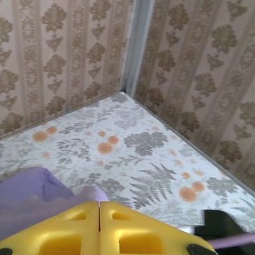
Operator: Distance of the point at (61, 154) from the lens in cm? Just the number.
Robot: 72
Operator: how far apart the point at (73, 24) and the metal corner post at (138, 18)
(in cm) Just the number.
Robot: 22
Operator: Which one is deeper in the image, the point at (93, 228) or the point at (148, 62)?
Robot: point at (148, 62)
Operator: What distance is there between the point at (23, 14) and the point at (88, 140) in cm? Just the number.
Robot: 36
